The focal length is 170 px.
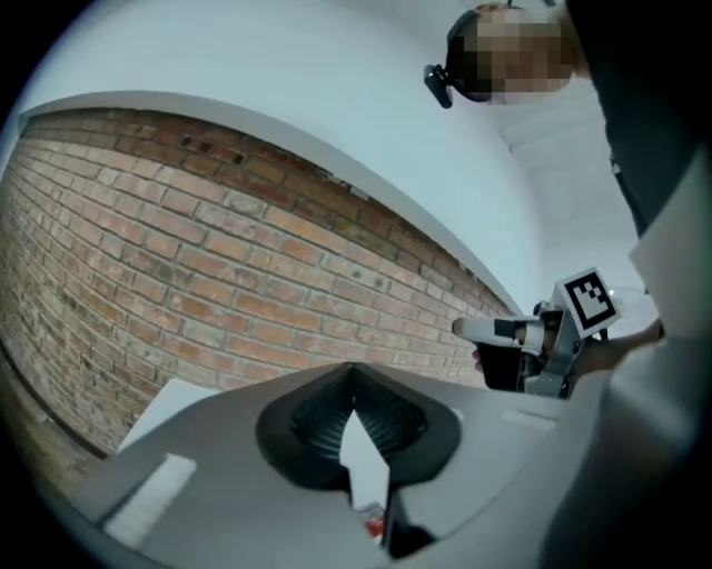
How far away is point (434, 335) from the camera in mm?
673

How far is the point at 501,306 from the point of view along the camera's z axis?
1.00 metres

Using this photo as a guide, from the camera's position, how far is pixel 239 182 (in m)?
0.34

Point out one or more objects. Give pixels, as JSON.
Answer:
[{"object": "red packet", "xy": [373, 525]}]

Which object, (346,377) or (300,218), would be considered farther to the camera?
(300,218)

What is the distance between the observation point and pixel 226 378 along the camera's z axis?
354 mm

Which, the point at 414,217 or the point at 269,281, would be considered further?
the point at 414,217

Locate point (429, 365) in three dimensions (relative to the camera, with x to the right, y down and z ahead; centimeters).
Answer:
(34.5, 36.2, 67.5)

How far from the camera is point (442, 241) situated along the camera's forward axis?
1.833 ft

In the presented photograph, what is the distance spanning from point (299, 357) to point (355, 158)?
1.736 ft

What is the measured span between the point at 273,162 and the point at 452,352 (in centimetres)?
106.2

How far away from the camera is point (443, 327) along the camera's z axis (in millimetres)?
696

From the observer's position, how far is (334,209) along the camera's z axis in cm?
45.8

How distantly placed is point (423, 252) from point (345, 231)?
12.74 inches

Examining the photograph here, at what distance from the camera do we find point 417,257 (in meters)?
0.60

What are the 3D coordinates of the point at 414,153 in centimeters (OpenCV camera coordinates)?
(15.8, -34.1, 35.4)

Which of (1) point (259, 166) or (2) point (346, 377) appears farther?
(1) point (259, 166)

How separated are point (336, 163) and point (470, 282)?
824 millimetres
